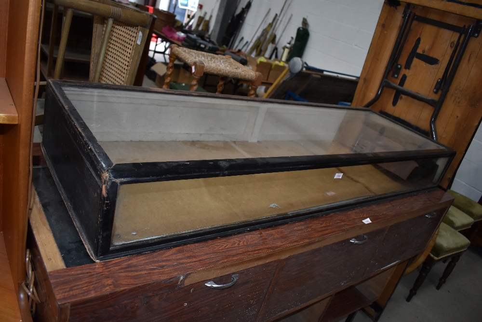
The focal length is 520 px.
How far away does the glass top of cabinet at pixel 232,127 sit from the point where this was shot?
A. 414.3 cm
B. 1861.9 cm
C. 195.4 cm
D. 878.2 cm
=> C.
